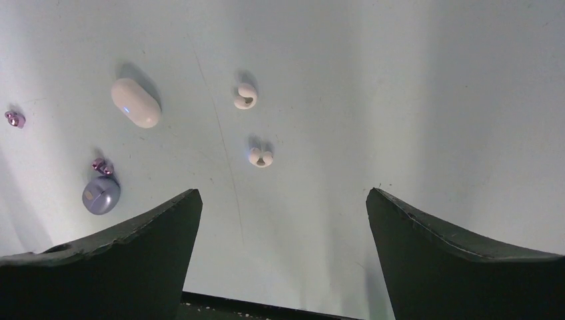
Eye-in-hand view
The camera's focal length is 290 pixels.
Which way does the white earbuds near x=260, y=158 have to go in the picture to reach the charging case near x=135, y=102? Up or down?
Answer: up
Can you tell me if the white earbuds near x=260, y=158 is right or left of the charging case near x=135, y=102 in this shot?
Answer: right
